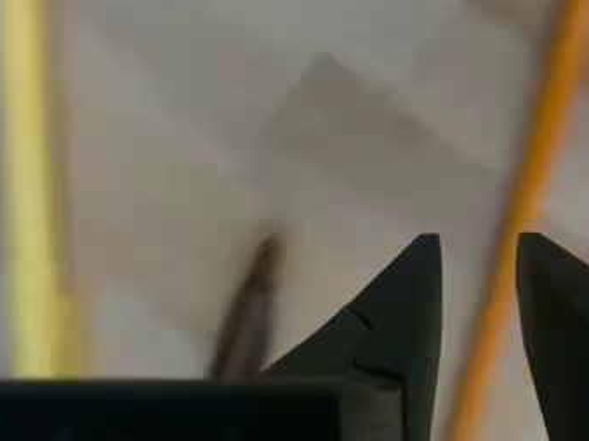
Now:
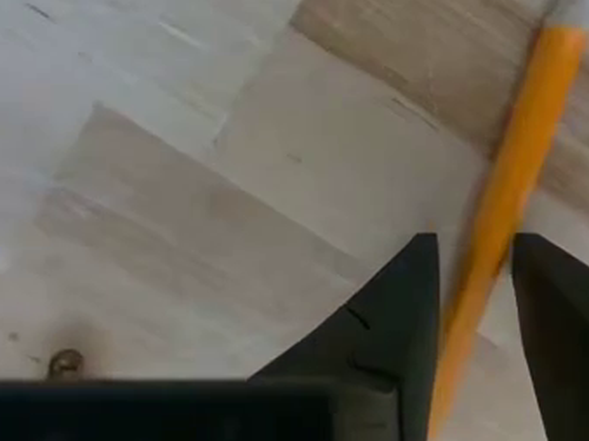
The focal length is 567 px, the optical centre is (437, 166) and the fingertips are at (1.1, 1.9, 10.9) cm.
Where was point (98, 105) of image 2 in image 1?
[324, 55]
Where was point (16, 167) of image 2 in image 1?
[255, 95]
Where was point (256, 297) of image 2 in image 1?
[408, 205]
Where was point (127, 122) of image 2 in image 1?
[342, 68]
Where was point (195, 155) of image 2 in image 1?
[384, 92]
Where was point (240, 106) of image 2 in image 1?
[420, 56]
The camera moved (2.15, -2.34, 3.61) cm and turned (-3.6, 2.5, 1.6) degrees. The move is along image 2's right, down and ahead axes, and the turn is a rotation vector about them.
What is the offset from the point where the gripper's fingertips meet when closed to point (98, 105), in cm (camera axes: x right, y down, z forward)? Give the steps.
Same point in image 1: (324, 55)
Lens distortion: small
Corrected for the turn = (324, 55) rotated by (3.6, -2.5, -1.6) degrees = (293, 20)
Disparity in x = 293 − 98 = 195 px
Pixels from centre = 293 − 437 = -144 px
Depth = (focal length × move right − pixels from centre × move ahead) ÷ disparity = (567 × 2.15 − (-144) × 3.61) ÷ 195 = (1219.05 − (-519.84)) ÷ 195 = 1738.89 ÷ 195 = 8.9 cm
Right of the camera = (x − centre x) × depth ÷ focal length = (98 − 437) × 8.9 ÷ 567 = -5.3 cm
Down from the camera = (y − centre y) × depth ÷ focal length = (105 − 166) × 8.9 ÷ 567 = -1.0 cm
From the fingertips = (right, down, depth) − fingertips = (-5.3, -1.0, 8.9) − (1.1, 1.9, 10.9) = (-6.4, -2.9, -2.0) cm
Between the fingers? no
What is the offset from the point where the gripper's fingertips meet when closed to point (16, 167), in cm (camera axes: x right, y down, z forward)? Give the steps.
Same point in image 1: (255, 95)
Lens distortion: small
Corrected for the turn = (255, 95) rotated by (3.6, -2.5, -1.6) degrees = (223, 63)
Disparity in x = 223 − 16 = 207 px
Pixels from centre = 223 − 437 = -214 px
Depth = (focal length × move right − pixels from centre × move ahead) ÷ disparity = (567 × 2.15 − (-214) × 3.61) ÷ 207 = (1219.05 − (-772.54)) ÷ 207 = 1991.59 ÷ 207 = 9.6 cm
Right of the camera = (x − centre x) × depth ÷ focal length = (16 − 437) × 9.6 ÷ 567 = -7.1 cm
Down from the camera = (y − centre y) × depth ÷ focal length = (167 − 166) × 9.6 ÷ 567 = 0.0 cm
From the fingertips = (right, down, depth) − fingertips = (-7.1, 0.0, 9.6) − (1.1, 1.9, 10.9) = (-8.2, -1.9, -1.3) cm
Between the fingers? no
